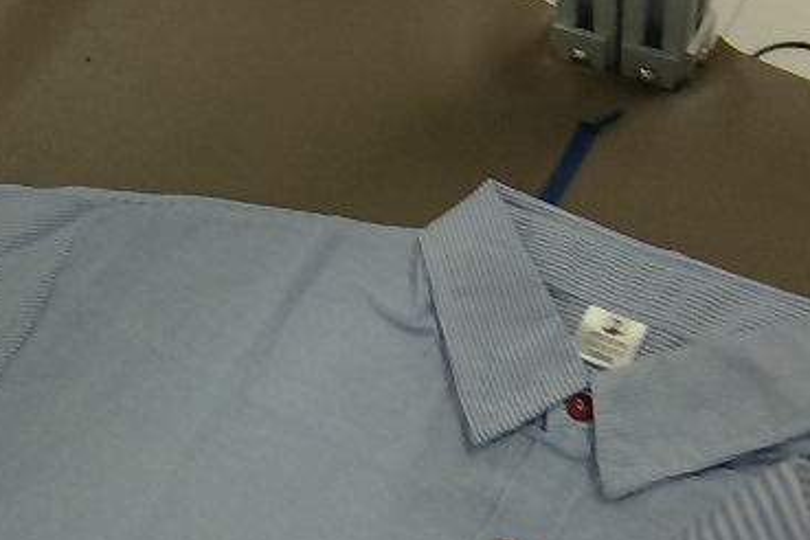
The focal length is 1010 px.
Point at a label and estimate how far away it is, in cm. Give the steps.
Position in the image: (611, 339)
Endpoints: (577, 329), (637, 351)
Span in pixels = √((637 - 577)² + (351 - 329)²) = 64 px
Actual span ≈ 2.6 cm
Distance from the camera = focal length × actual span / span in pixels = 1010 × 2.6 / 64 = 41.0 cm
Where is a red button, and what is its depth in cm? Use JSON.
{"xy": [580, 405], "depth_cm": 42.3}
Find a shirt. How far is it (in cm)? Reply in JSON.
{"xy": [152, 477], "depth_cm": 45.5}
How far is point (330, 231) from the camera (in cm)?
49.0
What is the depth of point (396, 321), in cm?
46.1
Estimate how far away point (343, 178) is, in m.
0.502
